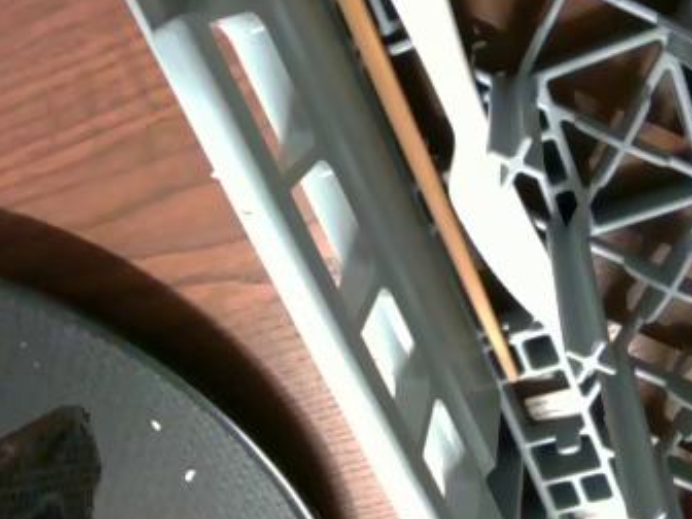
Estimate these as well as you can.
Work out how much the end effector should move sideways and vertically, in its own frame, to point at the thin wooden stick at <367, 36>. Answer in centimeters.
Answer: left by 2.2 centimeters / up by 3.6 centimeters
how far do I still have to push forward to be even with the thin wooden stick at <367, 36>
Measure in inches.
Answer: approximately 5.3 inches
